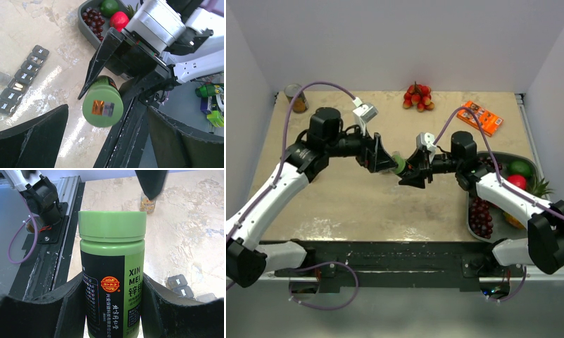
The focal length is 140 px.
How far do you reckon the fruit tray near column 91, row 35 is from the green bottle near column 102, row 105?
A) 357 mm
B) 218 mm
C) 133 mm
D) 583 mm
A) 357 mm
From the containers near column 24, row 79, how far is the point at column 167, row 92?
A) 572 mm
B) 1176 mm
A) 572 mm
Where along the depth axis is the containers near column 24, row 79, counting from the camera?
A) 218 mm
B) 345 mm
B) 345 mm
